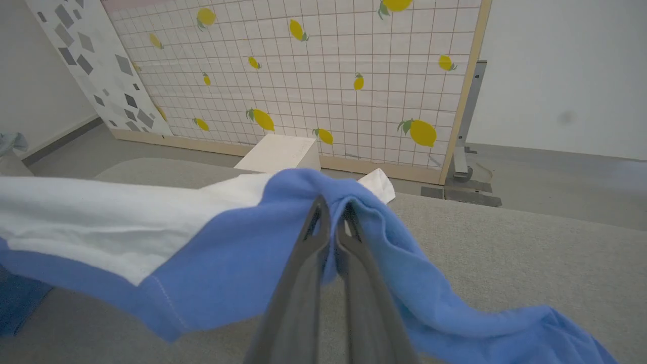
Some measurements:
Which one's nearer, the point at (74, 309) or the lemon-patterned grid panel at pixel (324, 76)?
point at (74, 309)
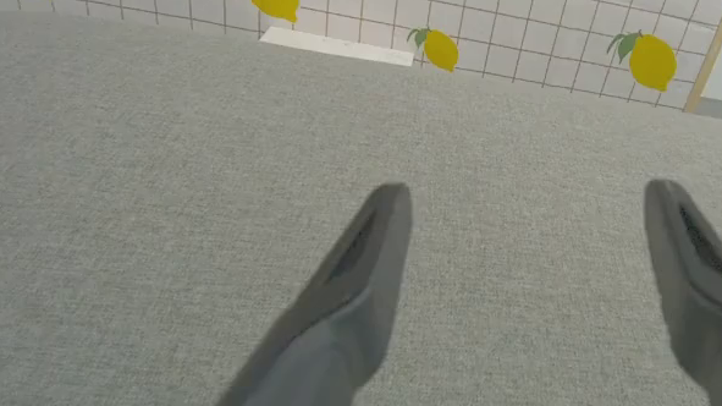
Which one's nearer, the point at (389, 58) or the point at (425, 77)?
point at (425, 77)
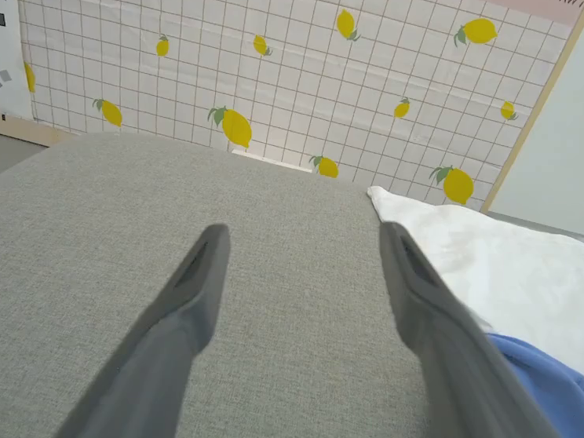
Which one's nearer, the point at (180, 78) or the garment at pixel (542, 284)?
garment at pixel (542, 284)
